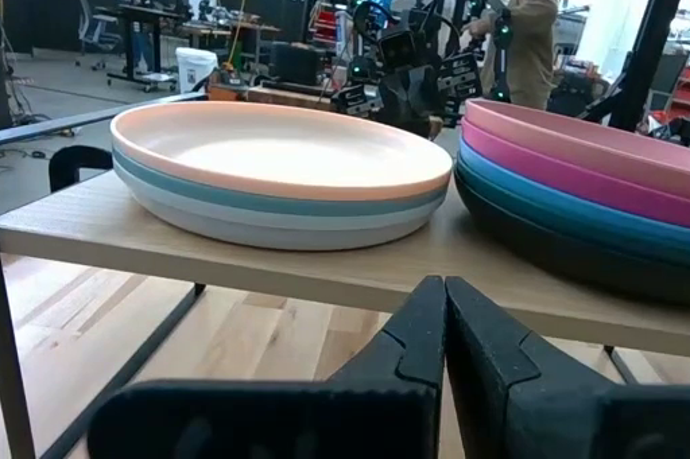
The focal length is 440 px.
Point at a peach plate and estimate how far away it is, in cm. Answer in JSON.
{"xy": [283, 150], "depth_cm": 31.9}
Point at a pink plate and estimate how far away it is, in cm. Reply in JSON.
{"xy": [648, 163], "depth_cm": 18.0}
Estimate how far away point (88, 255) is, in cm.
18.7
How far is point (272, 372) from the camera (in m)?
0.34
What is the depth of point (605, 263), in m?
0.20
